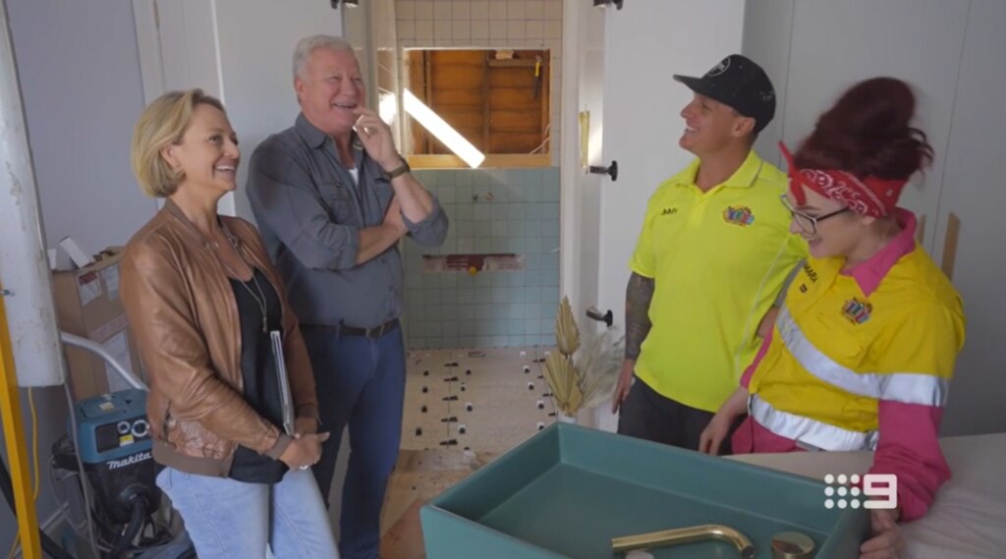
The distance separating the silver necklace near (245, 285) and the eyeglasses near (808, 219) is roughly one hundred twenty-five centimetres.
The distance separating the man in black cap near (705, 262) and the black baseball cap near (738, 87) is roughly forty-three centimetres.
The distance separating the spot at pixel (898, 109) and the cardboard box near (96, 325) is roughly two hundred twenty-two centimetres.
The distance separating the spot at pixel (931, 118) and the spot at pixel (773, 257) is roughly ninety-two centimetres.
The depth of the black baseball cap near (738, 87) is two hundred nineteen centimetres.
